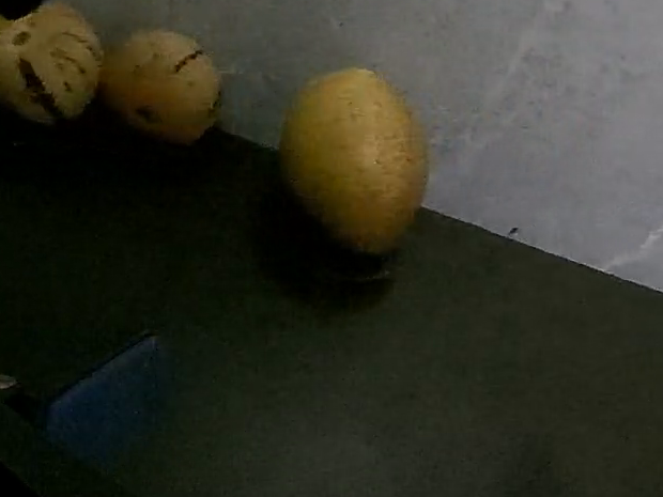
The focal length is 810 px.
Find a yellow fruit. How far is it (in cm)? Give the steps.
Position in the image: (353, 152)
Endpoints: (297, 96), (414, 214)
Apparent size = √((414 − 297)² + (214 − 96)²) = 166 px
Real size ≈ 5.9 cm
Distance = focal length × real size / apparent size = 810 × 5.9 / 166 = 28.8 cm
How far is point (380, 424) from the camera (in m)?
0.232
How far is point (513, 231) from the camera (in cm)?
31.6
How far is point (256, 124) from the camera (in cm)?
31.8
